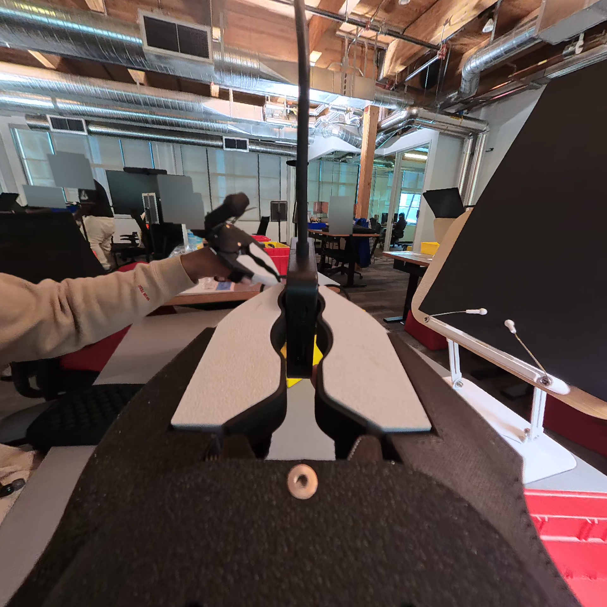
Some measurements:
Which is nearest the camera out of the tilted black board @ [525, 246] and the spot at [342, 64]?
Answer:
The tilted black board @ [525, 246].
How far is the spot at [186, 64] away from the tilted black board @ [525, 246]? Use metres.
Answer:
Around 3.969 m.
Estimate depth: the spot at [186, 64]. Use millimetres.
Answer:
Around 2873 mm.
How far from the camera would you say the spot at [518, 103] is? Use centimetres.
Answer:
Around 391.3 cm.
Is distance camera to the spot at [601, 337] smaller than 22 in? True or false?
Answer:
True.
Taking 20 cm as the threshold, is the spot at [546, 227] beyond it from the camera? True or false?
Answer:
True.
